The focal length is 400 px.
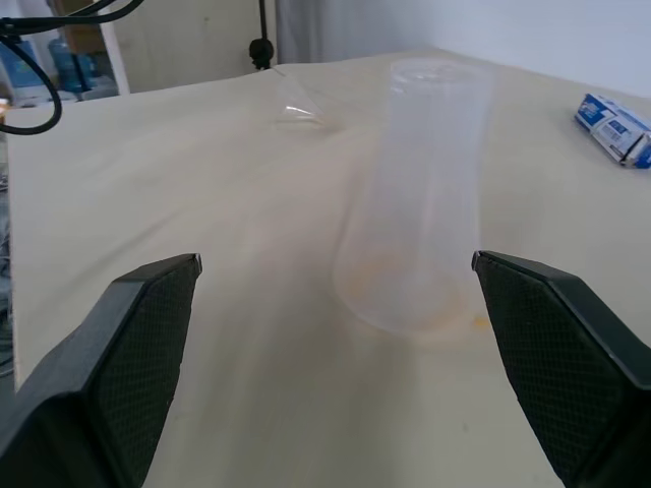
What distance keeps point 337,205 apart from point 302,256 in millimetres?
74

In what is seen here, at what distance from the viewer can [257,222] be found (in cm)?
32.1

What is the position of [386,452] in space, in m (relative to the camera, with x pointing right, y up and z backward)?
(0.028, -0.087, -0.166)

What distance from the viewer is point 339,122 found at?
1.646 feet

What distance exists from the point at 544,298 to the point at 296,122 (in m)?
0.47

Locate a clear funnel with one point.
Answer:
(298, 103)

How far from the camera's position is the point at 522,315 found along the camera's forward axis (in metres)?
0.08

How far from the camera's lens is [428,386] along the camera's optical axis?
0.20 metres

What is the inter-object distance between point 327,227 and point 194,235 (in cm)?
10.1

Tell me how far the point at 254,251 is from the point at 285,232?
3.2 cm

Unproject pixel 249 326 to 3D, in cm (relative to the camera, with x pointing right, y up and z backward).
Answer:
(-3.9, -4.7, -22.8)

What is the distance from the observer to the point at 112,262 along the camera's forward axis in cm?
28.3

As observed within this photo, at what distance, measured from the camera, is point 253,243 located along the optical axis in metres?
0.30

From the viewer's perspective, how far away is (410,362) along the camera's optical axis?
0.21 meters

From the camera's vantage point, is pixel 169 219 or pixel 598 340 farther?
pixel 169 219

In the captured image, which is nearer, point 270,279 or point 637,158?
point 270,279

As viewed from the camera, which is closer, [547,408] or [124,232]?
[547,408]

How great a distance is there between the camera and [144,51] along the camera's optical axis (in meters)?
0.90
